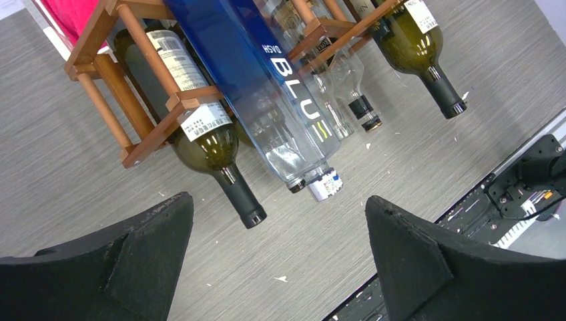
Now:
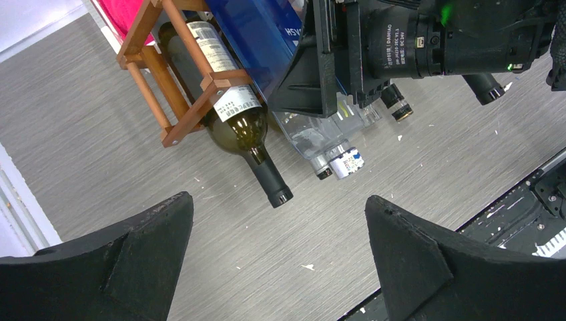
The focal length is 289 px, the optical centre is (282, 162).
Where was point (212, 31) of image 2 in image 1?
[177, 40]
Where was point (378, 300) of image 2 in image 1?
[349, 307]
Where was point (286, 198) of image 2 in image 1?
[260, 219]
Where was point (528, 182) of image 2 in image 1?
[482, 186]
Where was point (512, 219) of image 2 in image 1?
[469, 220]
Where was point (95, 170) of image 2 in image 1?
[42, 187]
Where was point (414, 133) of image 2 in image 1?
[381, 141]
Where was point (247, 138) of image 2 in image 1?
[218, 156]
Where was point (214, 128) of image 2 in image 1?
[180, 144]
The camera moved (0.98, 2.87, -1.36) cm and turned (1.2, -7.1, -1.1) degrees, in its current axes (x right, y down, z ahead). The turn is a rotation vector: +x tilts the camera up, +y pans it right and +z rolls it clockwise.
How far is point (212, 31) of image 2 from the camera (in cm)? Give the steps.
Same point in image 1: (177, 40)
Lens distortion: small
Corrected for the turn = (177, 40) rotated by (-1.2, 7.1, 1.1) degrees = (219, 50)
Parallax in y = 50 − 31 = 19 px
Pixels from centre = 50 − 162 = -112 px
Depth = (focal length × move down − pixels from centre × move ahead) / parallax = (289 × 2.87 − (-112) × (-1.36)) / 19 = (829.43 − 152.32) / 19 = 677.11 / 19 = 35.6 cm
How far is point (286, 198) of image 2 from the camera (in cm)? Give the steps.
Same point in image 1: (260, 219)
Lens distortion: small
Corrected for the turn = (260, 219) rotated by (-1.2, 7.1, 1.1) degrees = (295, 225)
Parallax in y = 225 − 198 = 27 px
Pixels from centre = 225 − 162 = 63 px
Depth = (focal length × move down − pixels from centre × move ahead) / parallax = (289 × 2.87 − 63 × (-1.36)) / 27 = (829.43 − (-85.68)) / 27 = 915.11 / 27 = 33.9 cm
